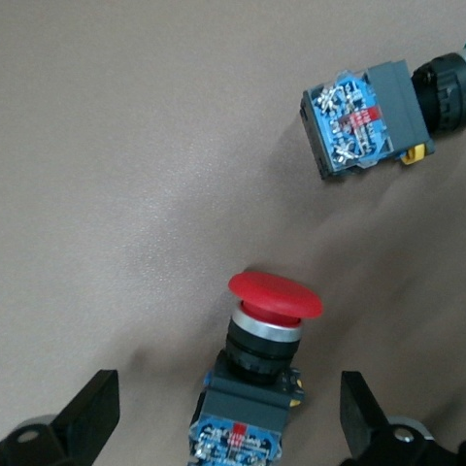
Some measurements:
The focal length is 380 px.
Query: Measure the sideways offset of the red button at [266, 340] from the jaws.
Result: 15 mm to the right
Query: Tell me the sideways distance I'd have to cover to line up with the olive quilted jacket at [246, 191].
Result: I can't spot any olive quilted jacket.
